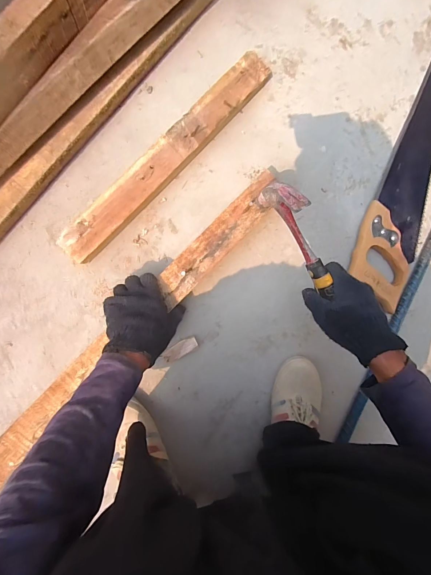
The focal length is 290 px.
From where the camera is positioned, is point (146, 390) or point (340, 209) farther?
point (340, 209)

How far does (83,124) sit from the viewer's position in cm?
46.3

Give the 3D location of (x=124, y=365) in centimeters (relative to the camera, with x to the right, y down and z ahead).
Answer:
(-11.1, 9.5, 35.5)

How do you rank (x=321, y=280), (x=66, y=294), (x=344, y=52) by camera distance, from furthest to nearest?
(x=344, y=52), (x=66, y=294), (x=321, y=280)

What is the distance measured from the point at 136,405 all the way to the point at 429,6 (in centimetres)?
98.0

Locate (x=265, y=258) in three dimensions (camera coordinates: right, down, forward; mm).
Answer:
(93, -54, 544)

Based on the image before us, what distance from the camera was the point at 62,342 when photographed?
0.497m

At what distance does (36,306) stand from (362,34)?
801 mm

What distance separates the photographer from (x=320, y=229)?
56.5 centimetres

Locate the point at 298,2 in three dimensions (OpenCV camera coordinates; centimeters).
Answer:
(15.8, -54.0, 55.6)

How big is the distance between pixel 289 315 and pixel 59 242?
42.3cm

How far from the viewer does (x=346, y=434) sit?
553 millimetres

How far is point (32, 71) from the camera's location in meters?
0.398

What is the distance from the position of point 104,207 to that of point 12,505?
0.380m

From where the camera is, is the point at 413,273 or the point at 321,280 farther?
the point at 413,273

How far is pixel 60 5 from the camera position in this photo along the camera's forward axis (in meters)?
0.384

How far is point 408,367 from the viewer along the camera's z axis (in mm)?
352

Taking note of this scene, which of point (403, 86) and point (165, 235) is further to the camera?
point (403, 86)

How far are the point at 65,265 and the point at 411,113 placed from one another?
0.733m

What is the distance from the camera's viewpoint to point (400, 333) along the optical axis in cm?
58.2

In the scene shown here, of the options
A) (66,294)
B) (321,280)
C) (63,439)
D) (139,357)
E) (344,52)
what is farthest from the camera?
(344,52)

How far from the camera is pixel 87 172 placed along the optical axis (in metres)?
0.501

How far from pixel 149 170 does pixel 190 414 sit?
0.427 metres
